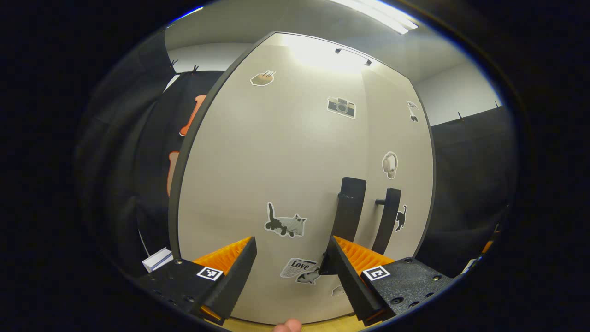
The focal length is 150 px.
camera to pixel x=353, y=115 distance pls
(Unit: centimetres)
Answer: Approximately 21.8 centimetres
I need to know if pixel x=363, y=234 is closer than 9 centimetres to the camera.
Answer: No
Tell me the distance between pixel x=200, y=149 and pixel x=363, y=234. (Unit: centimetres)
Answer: Approximately 26.7 centimetres
